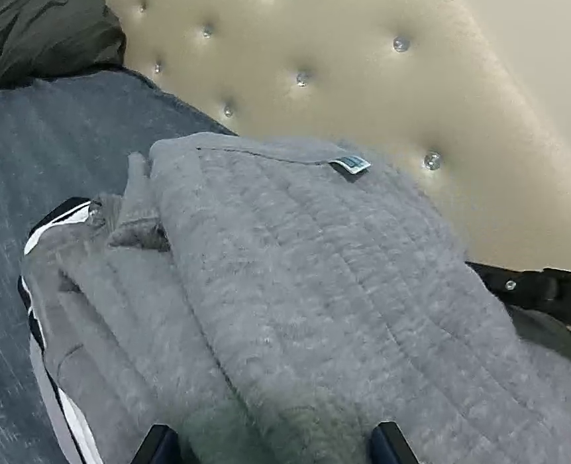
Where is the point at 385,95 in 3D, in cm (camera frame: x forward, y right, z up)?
(42.9, 11.0, 15.6)

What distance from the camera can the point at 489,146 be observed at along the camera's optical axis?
0.373 meters

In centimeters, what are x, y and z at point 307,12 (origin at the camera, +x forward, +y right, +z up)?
(45.8, 2.8, 27.9)

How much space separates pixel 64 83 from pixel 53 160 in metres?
0.245

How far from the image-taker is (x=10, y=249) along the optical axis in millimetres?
325

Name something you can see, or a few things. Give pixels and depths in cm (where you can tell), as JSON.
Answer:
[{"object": "thick grey quilted sweatshirt", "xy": [303, 282]}, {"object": "cream tufted headboard", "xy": [336, 57], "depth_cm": 45.3}]

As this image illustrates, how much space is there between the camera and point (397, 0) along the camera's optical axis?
391 millimetres

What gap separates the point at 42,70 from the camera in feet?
1.868

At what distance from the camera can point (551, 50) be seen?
31.5cm

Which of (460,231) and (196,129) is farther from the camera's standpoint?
(196,129)

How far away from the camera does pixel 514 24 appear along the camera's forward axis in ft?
1.085

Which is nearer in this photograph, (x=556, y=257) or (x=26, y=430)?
(x=26, y=430)

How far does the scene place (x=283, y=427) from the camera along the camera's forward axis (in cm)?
9.8

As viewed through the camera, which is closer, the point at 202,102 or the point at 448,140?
the point at 448,140

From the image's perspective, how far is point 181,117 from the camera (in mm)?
591

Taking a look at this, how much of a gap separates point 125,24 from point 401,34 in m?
0.534

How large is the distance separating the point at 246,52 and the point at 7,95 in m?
0.397

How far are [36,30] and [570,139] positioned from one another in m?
0.747
